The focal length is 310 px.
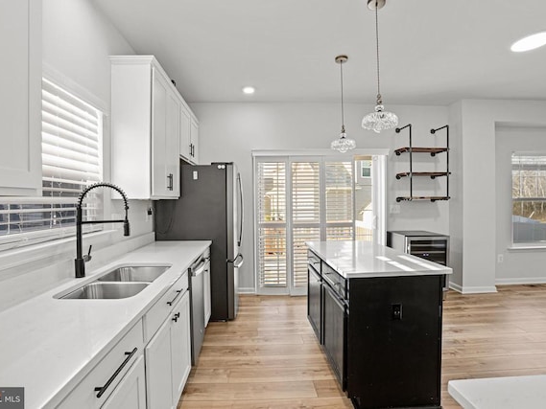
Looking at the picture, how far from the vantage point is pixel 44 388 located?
2.31 ft

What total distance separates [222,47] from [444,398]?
3.33 meters

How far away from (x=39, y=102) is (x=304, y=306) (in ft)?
11.5

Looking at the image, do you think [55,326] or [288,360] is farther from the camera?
[288,360]

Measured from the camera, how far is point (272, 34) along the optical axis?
2614 mm

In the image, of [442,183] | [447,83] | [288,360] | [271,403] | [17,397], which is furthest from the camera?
[442,183]

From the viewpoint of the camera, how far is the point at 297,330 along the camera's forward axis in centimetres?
314

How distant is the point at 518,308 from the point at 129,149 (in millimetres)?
4684

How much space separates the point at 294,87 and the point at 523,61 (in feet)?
7.99

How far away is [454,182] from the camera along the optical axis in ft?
15.0

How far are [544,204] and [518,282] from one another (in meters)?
1.30

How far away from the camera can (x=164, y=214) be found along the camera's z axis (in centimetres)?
339

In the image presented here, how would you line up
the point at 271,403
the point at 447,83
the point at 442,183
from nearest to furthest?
1. the point at 271,403
2. the point at 447,83
3. the point at 442,183

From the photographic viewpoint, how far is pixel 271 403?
2027 mm

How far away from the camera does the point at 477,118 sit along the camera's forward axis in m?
4.39

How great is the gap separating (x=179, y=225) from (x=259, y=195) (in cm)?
137

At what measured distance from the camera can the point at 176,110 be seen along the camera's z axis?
310 cm

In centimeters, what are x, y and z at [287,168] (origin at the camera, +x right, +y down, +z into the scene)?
(20, -52, 438)

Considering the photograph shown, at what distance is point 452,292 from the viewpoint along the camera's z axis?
14.6 ft

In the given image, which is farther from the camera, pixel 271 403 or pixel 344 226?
pixel 344 226

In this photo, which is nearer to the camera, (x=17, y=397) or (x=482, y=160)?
(x=17, y=397)

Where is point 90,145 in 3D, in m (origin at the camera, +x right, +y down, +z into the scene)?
(-1.30, -0.42, 2.14)

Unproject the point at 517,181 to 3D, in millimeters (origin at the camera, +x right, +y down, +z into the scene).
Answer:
(3825, -360, 4886)
